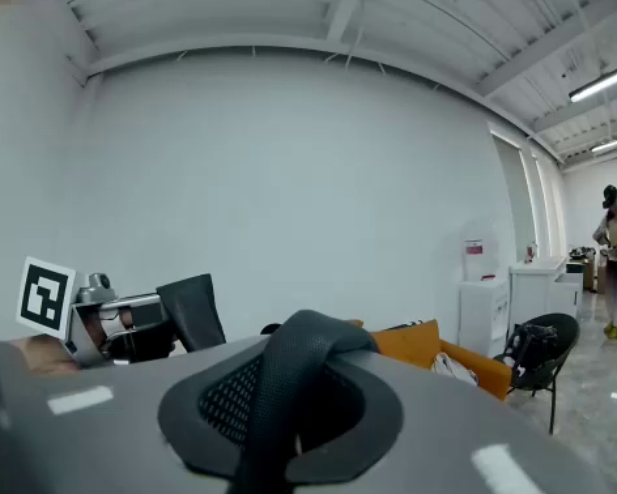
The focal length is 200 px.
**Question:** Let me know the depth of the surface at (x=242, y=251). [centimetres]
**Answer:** The distance from the camera to the surface at (x=242, y=251) is 106.1 cm.

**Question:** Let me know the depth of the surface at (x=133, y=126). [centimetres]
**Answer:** The distance from the camera to the surface at (x=133, y=126) is 92.4 cm.

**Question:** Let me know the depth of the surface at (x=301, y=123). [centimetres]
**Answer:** The distance from the camera to the surface at (x=301, y=123) is 119.9 cm.

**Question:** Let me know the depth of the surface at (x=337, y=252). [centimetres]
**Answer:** The distance from the camera to the surface at (x=337, y=252) is 119.1 cm.

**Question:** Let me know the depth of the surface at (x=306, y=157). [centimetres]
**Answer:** The distance from the camera to the surface at (x=306, y=157) is 118.9 cm.

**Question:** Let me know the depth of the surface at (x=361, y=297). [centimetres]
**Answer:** The distance from the camera to the surface at (x=361, y=297) is 120.9 cm.

